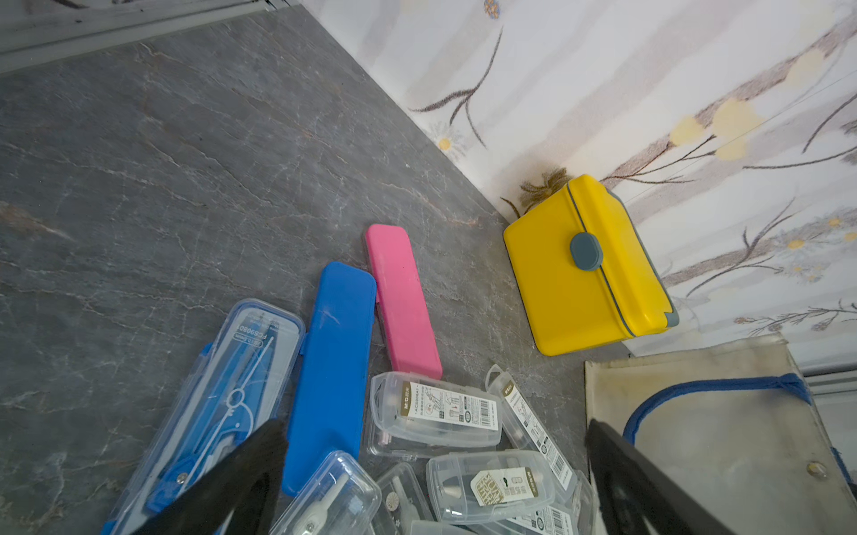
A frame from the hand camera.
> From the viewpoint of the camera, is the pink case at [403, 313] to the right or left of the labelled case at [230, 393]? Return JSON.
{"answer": "right"}
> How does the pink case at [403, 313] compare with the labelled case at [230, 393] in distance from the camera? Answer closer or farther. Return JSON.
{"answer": "farther"}
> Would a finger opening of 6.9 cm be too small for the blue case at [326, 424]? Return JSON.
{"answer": false}
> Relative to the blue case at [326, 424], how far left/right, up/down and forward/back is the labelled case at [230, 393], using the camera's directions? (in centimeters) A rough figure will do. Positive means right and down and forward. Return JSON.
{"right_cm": -5, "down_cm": -3, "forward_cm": -3}
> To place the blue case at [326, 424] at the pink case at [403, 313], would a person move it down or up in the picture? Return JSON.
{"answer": "up"}
